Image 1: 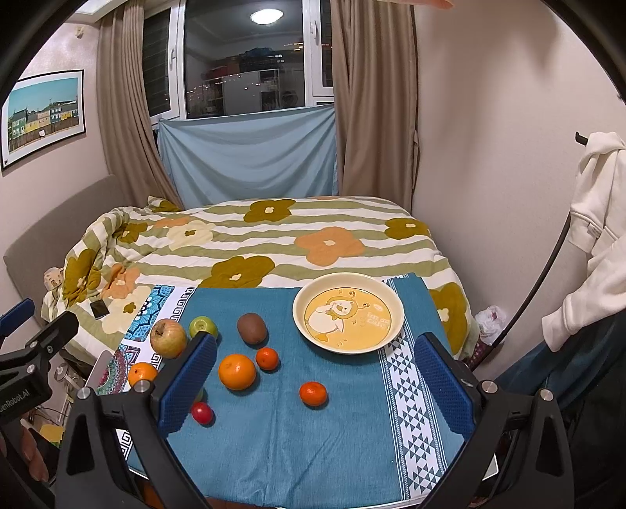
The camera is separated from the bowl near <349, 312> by 45 cm.
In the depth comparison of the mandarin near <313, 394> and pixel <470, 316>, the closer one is the mandarin near <313, 394>.
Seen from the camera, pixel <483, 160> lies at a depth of 74 cm.
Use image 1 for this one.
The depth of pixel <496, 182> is 69 cm.
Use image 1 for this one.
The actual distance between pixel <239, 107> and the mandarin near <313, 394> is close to 171 cm.
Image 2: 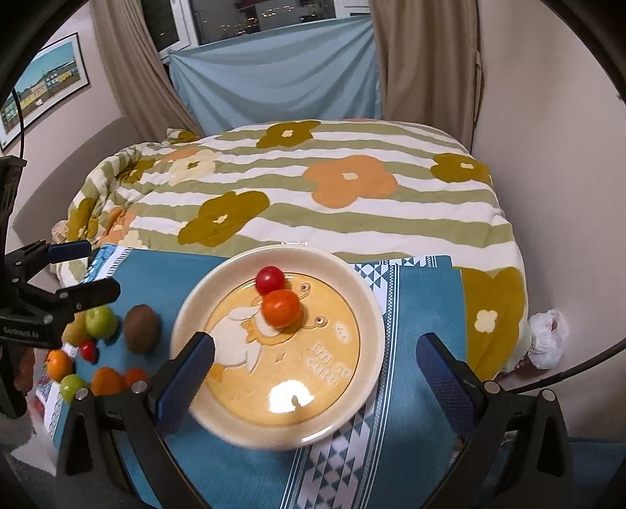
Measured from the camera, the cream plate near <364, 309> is 21 cm away.
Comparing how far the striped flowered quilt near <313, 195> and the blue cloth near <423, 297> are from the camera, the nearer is the blue cloth.
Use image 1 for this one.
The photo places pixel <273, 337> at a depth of 41 cm.
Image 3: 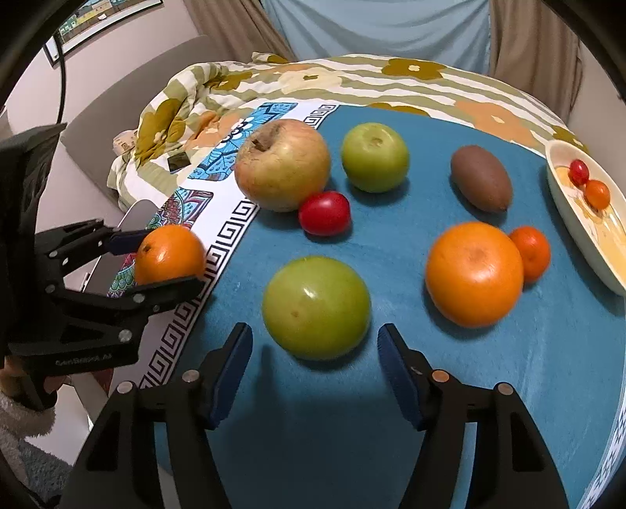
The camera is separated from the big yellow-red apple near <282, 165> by 14 cm.
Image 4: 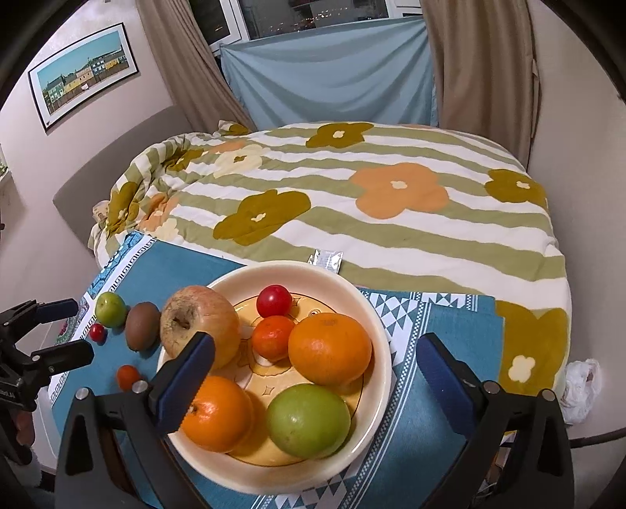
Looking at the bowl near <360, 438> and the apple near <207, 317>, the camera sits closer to the bowl.
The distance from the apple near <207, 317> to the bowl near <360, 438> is 13 cm.
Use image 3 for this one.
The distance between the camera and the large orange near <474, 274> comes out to 9 cm.
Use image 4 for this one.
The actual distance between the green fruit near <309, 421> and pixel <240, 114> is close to 177 cm.
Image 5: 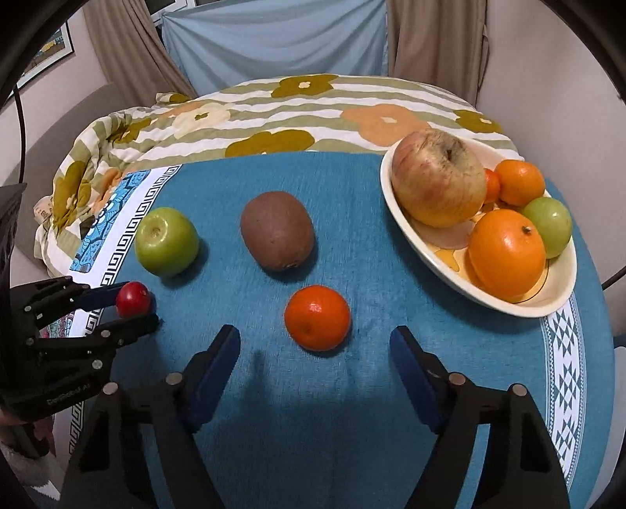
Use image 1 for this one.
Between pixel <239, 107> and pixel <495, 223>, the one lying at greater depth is pixel <239, 107>.
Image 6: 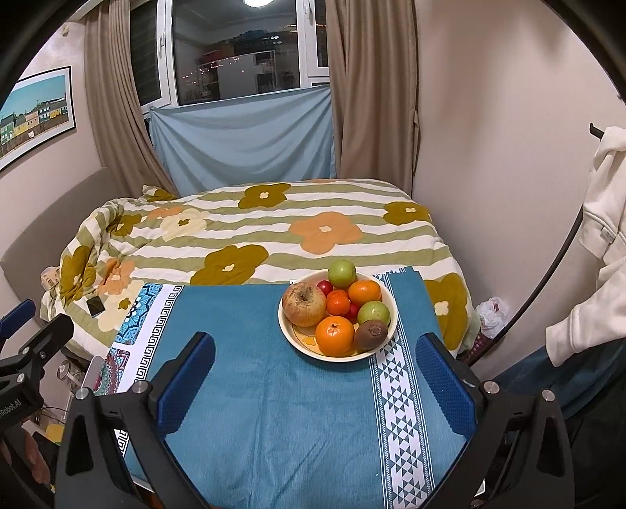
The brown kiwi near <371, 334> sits 31 cm from the camera.
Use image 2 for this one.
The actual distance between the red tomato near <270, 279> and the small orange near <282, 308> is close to 4 cm.
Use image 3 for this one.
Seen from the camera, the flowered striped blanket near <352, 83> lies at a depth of 69 cm.
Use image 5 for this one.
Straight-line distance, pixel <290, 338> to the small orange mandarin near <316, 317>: 4 cm.
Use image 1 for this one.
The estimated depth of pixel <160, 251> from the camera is 101 cm.
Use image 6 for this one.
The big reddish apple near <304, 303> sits 37 cm from the camera.
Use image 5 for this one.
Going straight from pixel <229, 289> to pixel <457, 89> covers 153 cm.
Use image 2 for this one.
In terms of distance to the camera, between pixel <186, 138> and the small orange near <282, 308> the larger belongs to pixel <186, 138>.
